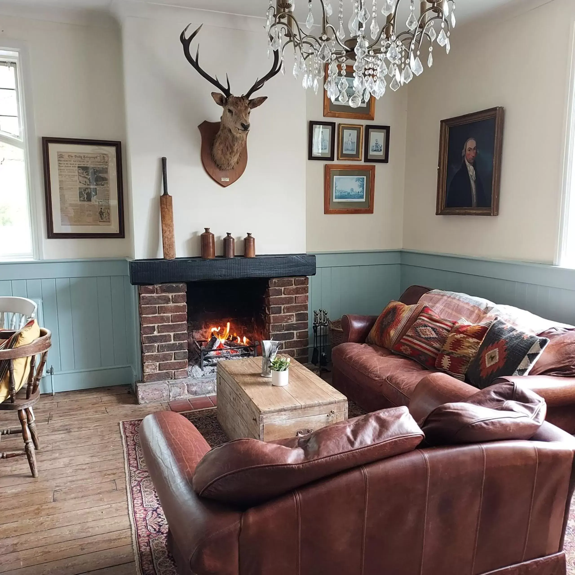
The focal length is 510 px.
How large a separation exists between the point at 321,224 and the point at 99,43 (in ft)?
7.42

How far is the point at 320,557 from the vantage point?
4.41 feet

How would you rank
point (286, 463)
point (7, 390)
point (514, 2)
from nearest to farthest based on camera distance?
point (286, 463) < point (7, 390) < point (514, 2)

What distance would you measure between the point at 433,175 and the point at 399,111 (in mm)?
757

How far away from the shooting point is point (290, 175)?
4055mm

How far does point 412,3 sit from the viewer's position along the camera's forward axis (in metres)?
2.16

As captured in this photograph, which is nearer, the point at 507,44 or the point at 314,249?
the point at 507,44

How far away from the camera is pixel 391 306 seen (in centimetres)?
379

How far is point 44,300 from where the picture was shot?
3.83 m

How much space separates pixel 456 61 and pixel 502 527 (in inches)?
143

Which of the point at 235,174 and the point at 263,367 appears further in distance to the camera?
the point at 235,174

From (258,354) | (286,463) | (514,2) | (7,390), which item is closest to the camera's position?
(286,463)

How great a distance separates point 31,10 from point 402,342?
3449mm

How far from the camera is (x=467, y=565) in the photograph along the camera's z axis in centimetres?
155

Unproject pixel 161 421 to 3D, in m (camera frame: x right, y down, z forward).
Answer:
(-0.48, 0.51, 1.92)

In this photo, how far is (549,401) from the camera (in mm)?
2365

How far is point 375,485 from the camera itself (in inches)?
53.5

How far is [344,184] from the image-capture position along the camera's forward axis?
15.0ft

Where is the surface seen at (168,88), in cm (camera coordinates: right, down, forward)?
(-85, -143, 363)

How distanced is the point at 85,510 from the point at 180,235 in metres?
2.00

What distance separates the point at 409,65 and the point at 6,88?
3007mm

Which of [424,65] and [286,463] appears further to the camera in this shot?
[424,65]

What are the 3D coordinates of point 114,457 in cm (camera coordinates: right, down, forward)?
(-100, 99, 295)
